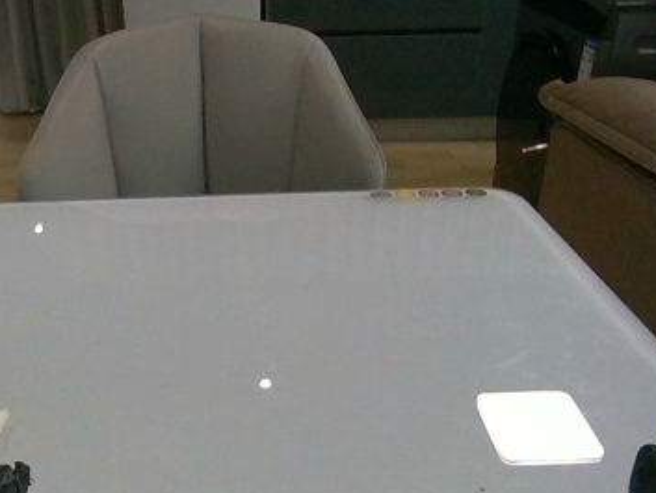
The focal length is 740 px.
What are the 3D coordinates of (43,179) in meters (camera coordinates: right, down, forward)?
(-0.354, -0.084, 0.897)

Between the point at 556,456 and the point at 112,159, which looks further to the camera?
the point at 112,159

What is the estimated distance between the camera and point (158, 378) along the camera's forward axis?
559mm

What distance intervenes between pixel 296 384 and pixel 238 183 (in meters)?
0.534

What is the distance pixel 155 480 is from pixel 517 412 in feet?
0.865

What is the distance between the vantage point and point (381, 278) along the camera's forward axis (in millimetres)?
731

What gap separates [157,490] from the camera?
0.449 m

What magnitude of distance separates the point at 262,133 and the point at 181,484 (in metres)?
0.648

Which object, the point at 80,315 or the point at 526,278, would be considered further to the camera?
the point at 526,278

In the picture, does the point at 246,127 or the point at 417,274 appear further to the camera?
the point at 246,127

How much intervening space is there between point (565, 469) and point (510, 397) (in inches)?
3.14

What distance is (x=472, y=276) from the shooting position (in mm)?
742

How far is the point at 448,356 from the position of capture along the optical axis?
0.608 metres

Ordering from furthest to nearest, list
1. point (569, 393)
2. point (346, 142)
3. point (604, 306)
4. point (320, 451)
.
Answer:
point (346, 142)
point (604, 306)
point (569, 393)
point (320, 451)

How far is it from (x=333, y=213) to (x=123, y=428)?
0.428m

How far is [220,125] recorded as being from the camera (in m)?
1.032

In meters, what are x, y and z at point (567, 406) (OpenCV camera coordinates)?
(0.173, 0.117, 0.556)

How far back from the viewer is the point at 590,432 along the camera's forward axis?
0.530m

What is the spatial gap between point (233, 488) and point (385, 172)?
1.947ft

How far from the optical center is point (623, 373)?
0.598 meters

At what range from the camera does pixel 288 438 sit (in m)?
0.504

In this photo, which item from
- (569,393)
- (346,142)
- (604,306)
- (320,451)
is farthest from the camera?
(346,142)

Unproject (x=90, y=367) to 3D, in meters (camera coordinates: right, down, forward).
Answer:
(-0.189, 0.096, 0.566)
